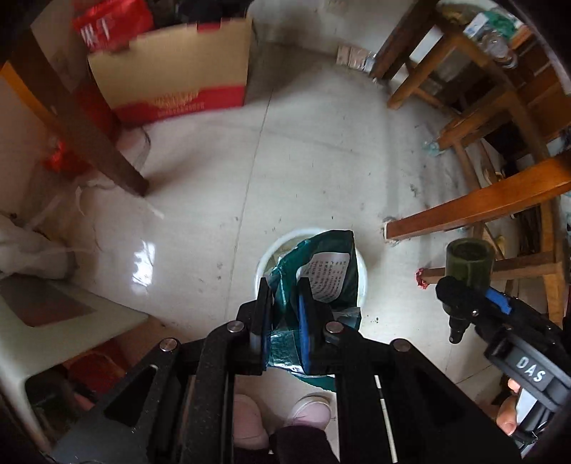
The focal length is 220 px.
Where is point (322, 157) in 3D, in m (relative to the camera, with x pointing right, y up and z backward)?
(0.095, 0.190, -0.543)

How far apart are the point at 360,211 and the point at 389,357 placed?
0.51m

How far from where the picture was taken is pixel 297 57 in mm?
623

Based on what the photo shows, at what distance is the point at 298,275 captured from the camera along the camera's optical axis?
11.1 centimetres

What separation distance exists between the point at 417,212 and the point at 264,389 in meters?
0.64

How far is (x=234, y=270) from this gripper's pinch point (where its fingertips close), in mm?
341

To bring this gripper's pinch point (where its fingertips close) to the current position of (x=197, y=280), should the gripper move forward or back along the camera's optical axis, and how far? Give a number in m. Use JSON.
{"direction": "forward", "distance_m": 0.300}

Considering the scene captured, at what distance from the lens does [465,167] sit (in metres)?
0.53

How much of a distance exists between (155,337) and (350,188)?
1.960ft

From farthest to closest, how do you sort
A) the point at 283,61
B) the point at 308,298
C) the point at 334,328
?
the point at 283,61
the point at 308,298
the point at 334,328

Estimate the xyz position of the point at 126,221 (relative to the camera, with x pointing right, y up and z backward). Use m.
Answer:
(-0.369, 0.020, -0.412)

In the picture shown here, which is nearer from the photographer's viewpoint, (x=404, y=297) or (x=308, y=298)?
(x=308, y=298)

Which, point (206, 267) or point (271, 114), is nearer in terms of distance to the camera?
point (206, 267)

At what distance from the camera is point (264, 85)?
0.56 m

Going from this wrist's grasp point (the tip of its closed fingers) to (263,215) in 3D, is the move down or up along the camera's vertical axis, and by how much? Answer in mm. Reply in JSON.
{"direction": "up", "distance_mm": 68}

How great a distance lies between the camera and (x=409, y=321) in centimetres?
50.9

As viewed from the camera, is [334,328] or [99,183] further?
[99,183]

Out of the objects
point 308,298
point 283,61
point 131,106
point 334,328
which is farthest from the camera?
point 283,61

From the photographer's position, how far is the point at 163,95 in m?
0.38

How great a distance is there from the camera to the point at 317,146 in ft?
1.80

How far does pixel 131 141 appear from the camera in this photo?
444 mm

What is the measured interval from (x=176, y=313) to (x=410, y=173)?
2.497 feet

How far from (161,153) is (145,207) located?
0.462 ft

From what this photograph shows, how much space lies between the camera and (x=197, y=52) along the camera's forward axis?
293 millimetres

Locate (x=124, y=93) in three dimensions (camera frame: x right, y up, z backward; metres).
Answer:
(-0.359, 0.305, -0.316)

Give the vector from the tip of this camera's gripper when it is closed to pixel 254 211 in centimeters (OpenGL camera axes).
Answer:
(-6.7, 7.6, -35.1)

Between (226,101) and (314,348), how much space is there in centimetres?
57.2
